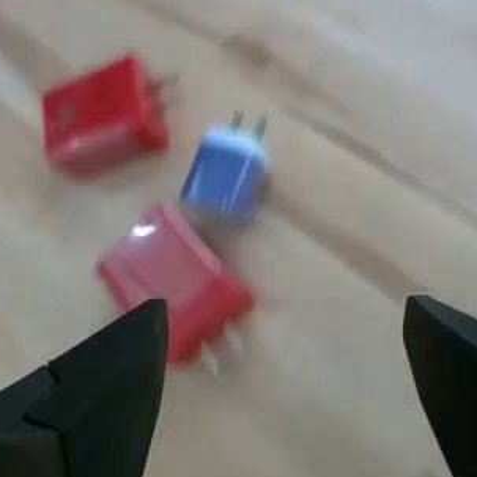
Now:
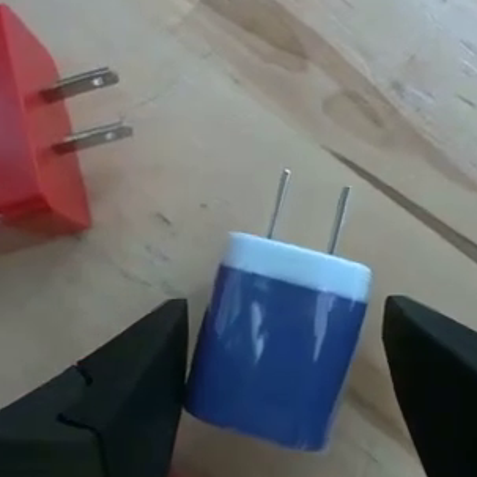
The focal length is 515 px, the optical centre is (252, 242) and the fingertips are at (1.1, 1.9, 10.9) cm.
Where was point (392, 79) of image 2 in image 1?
[309, 69]
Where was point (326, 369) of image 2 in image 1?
[243, 189]
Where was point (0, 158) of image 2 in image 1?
[129, 112]
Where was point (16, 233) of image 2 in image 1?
[136, 148]
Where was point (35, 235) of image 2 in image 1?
[144, 148]
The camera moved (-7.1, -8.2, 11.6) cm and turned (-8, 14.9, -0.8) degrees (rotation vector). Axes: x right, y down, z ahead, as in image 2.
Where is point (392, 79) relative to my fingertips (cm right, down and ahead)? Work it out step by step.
In image 1: (309, 69)
Lens distortion: small
Corrected for the turn = (309, 69) rotated by (8, -14.9, 0.8) degrees = (177, -17)
Disparity in x = 177 - 392 = -215 px
Pixels from centre = 177 - 252 = -75 px
Depth = (focal length × move right - pixels from centre × move ahead) / disparity = (515 × (-7.1) - (-75) × 11.6) / (-215) = (-3656.5 - (-870)) / (-215) = -2786.5 / (-215) = 13.0 cm
Right of the camera = (x - centre x) × depth / focal length = (392 - 252) × 13.0 / 515 = 3.5 cm
Down from the camera = (y - centre y) × depth / focal length = (79 - 242) × 13.0 / 515 = -4.1 cm
From the fingertips = (right, down, depth) - fingertips = (3.5, -4.1, 13.0) - (1.1, 1.9, 10.9) = (2.4, -6.0, 2.1) cm
Is that point where the fingertips would close? no
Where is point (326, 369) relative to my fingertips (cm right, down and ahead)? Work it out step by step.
In image 1: (243, 189)
Lens distortion: small
Corrected for the turn = (243, 189) rotated by (8, -14.9, 0.8) degrees = (104, 110)
Disparity in y = 110 - 369 = -259 px
Pixels from centre = 110 - 242 = -132 px
Depth = (focal length × move down - pixels from centre × move ahead) / disparity = (515 × (-8.2) - (-132) × 11.6) / (-259) = (-4223 - (-1531.2)) / (-259) = -2691.8 / (-259) = 10.4 cm
Right of the camera = (x - centre x) × depth / focal length = (326 - 252) × 10.4 / 515 = 1.5 cm
Down from the camera = (y - centre y) × depth / focal length = (369 - 242) × 10.4 / 515 = 2.6 cm
From the fingertips = (right, down, depth) - fingertips = (1.5, 2.6, 10.4) - (1.1, 1.9, 10.9) = (0.4, 0.7, -0.5) cm
Is that point where the fingertips would close? yes
